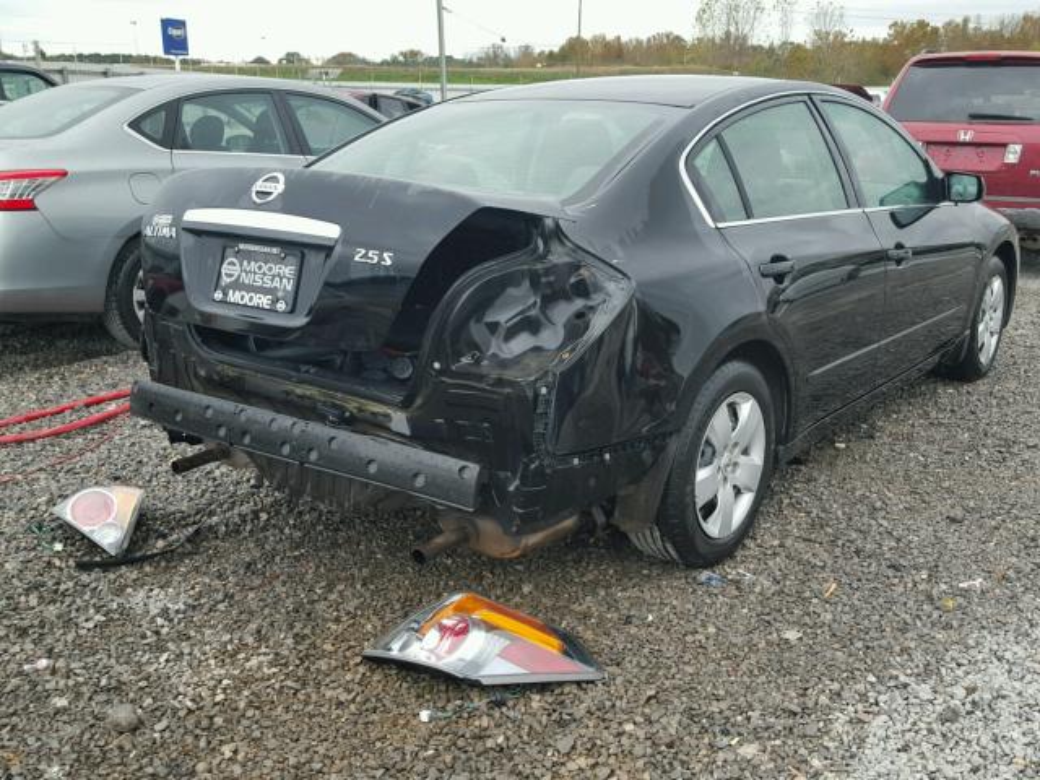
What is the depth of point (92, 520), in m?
3.451
